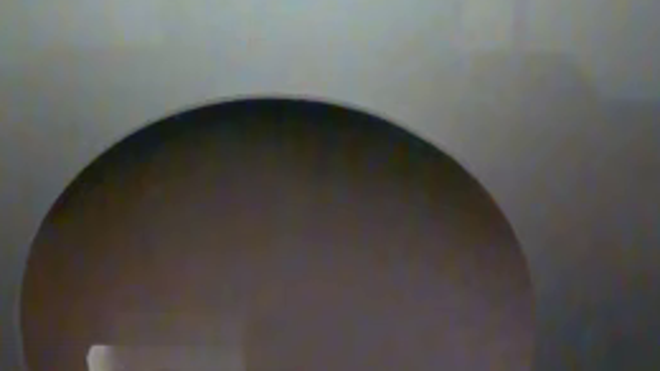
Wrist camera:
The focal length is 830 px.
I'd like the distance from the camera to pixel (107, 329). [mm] 79 mm
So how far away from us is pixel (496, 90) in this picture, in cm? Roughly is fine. 7 cm
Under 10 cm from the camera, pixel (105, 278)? yes
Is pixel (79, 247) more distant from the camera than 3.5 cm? yes
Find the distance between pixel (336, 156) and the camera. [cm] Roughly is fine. 7 cm
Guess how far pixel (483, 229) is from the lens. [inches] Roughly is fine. 3 in
